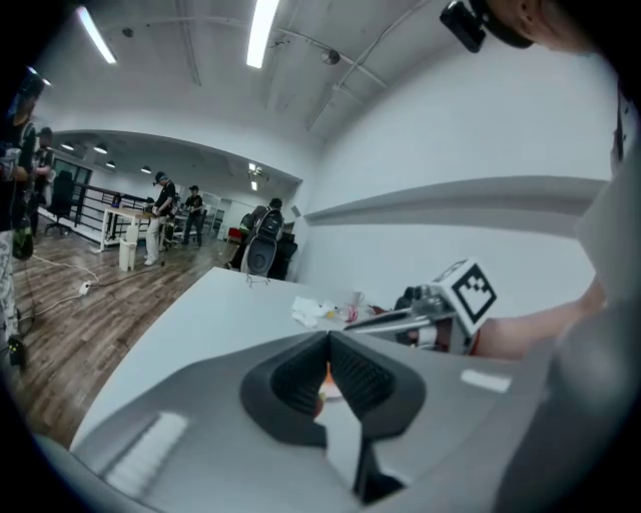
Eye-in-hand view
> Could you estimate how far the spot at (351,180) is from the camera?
53.2 inches.
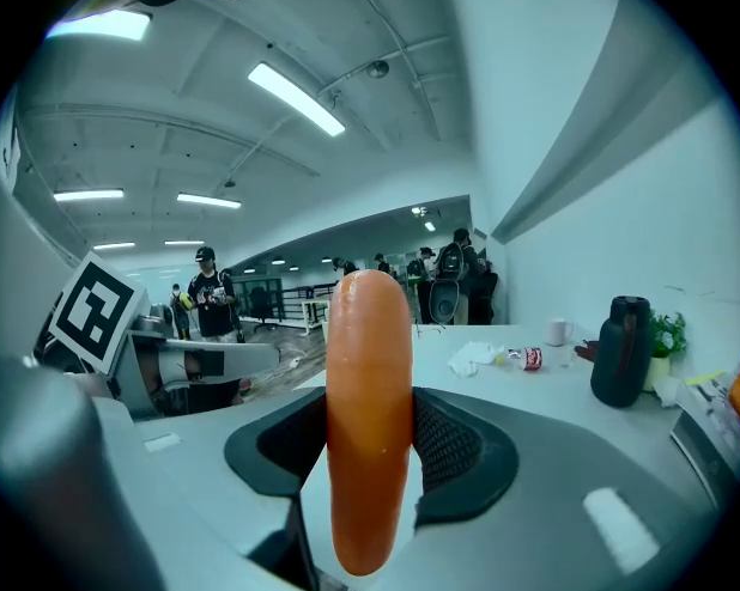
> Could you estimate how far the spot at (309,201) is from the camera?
134.5 inches.
